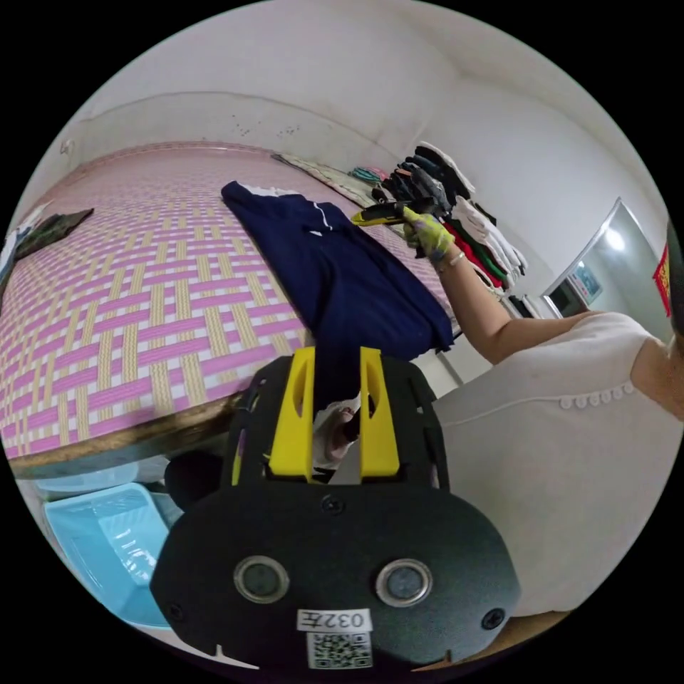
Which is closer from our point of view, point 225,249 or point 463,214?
point 225,249

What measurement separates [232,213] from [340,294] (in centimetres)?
33.3

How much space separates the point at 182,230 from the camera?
235 mm

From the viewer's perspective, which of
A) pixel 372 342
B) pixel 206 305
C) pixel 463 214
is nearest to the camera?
pixel 206 305

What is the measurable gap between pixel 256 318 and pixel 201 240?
0.194 metres

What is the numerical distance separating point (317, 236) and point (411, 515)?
456 mm

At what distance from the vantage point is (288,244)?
0.972 feet

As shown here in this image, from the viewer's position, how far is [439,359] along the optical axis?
6.394ft

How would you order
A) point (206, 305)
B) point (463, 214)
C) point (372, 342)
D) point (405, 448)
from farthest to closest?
point (463, 214) > point (372, 342) > point (206, 305) > point (405, 448)

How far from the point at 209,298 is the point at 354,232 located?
1.319 ft

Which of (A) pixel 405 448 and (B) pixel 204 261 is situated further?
(B) pixel 204 261

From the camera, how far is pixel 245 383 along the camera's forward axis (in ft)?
0.529

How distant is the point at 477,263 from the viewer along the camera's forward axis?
30.64 inches

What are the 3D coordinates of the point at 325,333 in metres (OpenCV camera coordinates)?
(-0.021, -0.018, 0.218)

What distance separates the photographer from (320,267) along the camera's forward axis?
0.295 metres

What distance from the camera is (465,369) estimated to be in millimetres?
1749

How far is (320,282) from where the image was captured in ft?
0.907

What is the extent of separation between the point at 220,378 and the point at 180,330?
0.223 feet

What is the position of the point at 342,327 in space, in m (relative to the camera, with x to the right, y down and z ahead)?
(-0.003, -0.026, 0.238)

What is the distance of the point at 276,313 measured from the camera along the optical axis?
8.72 inches

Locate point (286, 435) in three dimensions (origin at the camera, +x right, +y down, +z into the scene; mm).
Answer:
(-22, 32, 69)

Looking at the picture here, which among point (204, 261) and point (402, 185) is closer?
point (204, 261)

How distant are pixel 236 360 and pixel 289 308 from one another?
93 mm
